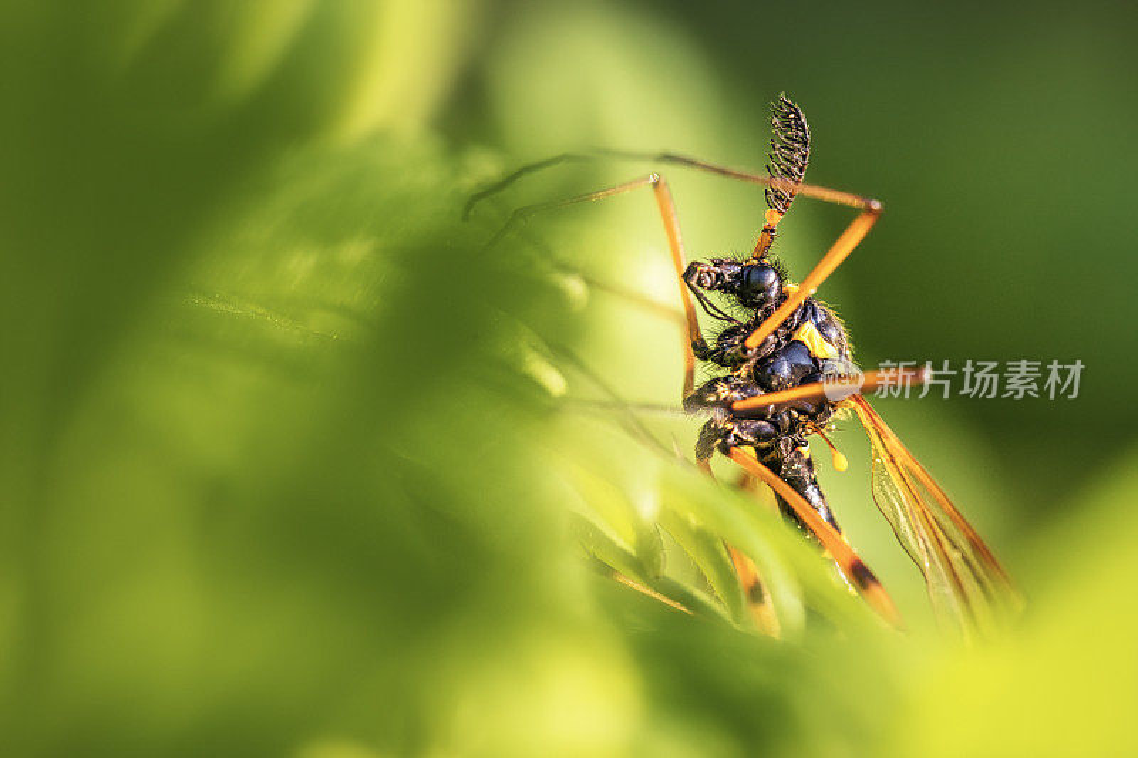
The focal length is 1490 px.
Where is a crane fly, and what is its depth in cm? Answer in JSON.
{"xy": [795, 380], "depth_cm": 6.9}
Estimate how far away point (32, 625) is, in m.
0.035
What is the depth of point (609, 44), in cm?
8.0
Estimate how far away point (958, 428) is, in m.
0.092
